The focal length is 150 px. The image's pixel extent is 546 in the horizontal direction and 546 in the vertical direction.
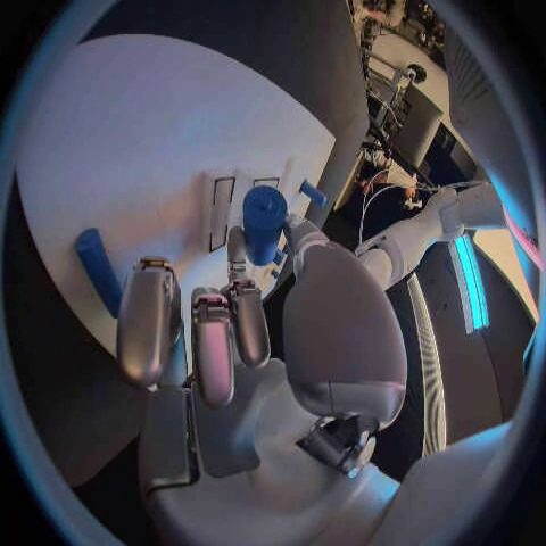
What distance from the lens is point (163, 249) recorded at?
0.100 metres

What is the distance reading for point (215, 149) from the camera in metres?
0.093

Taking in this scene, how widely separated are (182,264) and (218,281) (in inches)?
2.75

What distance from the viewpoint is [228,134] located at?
93 mm

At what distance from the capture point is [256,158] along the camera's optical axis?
5.14 inches

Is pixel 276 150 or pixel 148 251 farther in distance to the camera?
pixel 276 150

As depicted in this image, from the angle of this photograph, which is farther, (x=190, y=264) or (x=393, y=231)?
(x=393, y=231)

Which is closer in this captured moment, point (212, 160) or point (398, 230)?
point (212, 160)

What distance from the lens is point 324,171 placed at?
0.997 ft

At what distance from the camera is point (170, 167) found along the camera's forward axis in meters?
0.074

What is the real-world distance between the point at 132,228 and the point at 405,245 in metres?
0.489

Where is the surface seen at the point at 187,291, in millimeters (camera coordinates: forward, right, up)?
(148, -86, -16)

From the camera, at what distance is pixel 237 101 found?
0.081 meters

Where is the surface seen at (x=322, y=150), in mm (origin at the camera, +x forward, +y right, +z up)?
(235, 98, 177)

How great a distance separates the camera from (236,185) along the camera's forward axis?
11.1 centimetres

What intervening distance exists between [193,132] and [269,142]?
0.081 meters

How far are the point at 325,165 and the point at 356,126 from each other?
0.202 meters

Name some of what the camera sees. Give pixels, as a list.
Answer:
- blue peg (97, 270)
